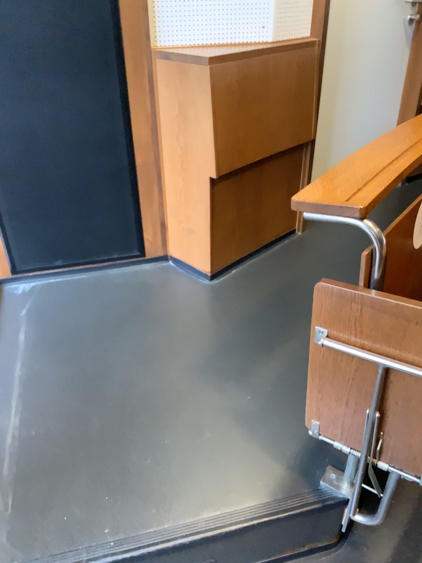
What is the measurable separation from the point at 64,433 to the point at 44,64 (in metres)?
1.25

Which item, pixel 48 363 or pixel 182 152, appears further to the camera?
pixel 182 152

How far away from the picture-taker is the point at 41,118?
1.75m

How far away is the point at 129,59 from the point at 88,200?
574 millimetres

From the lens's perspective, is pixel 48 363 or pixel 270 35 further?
pixel 270 35

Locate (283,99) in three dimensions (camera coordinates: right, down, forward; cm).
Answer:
(30, -73, 194)

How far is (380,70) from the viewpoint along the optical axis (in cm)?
253

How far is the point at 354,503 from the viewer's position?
53.4 inches

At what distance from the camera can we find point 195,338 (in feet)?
5.68

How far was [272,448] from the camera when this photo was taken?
1.31 meters

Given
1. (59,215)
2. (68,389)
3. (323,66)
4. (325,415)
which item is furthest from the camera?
(323,66)

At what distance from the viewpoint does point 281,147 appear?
203 cm

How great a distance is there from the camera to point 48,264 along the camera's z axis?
206cm

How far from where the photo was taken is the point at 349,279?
2.04m

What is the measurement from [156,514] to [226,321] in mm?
805

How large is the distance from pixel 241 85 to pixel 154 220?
0.68m

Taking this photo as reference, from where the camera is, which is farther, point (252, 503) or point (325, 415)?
point (252, 503)

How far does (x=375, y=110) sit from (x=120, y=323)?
6.12 ft

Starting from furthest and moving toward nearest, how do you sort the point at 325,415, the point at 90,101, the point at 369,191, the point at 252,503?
the point at 90,101
the point at 252,503
the point at 325,415
the point at 369,191

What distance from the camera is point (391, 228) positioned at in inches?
40.5

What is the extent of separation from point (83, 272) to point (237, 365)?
0.89m

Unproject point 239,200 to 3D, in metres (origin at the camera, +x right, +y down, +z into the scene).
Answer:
(0.13, -0.32, 2.02)

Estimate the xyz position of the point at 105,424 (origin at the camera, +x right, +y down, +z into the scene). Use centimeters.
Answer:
(-31, 44, 139)
